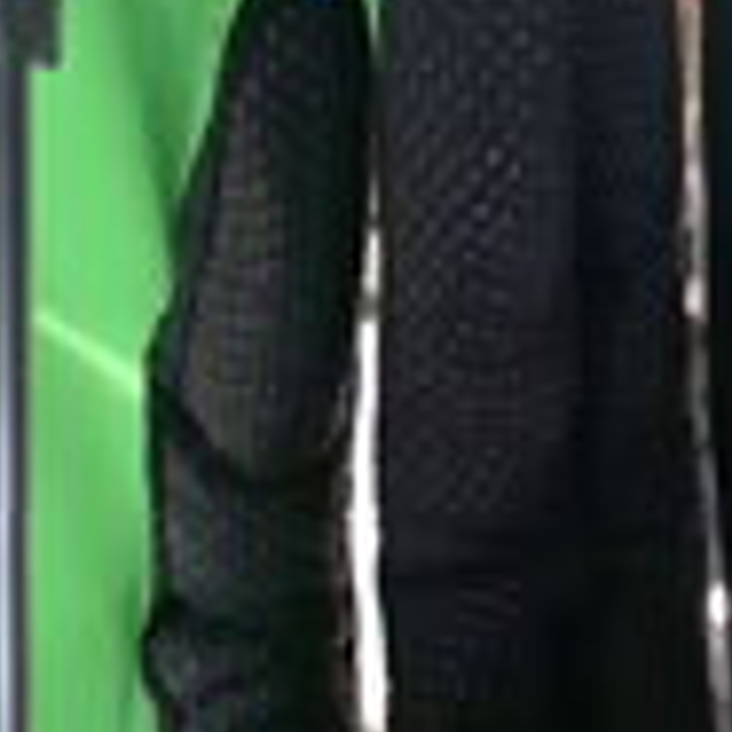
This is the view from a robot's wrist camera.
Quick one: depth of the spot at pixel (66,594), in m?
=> It's about 1.23 metres away.
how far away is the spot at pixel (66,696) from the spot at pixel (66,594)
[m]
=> They're about 0.08 metres apart.
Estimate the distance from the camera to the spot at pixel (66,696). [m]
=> 1.24 metres, roughly.
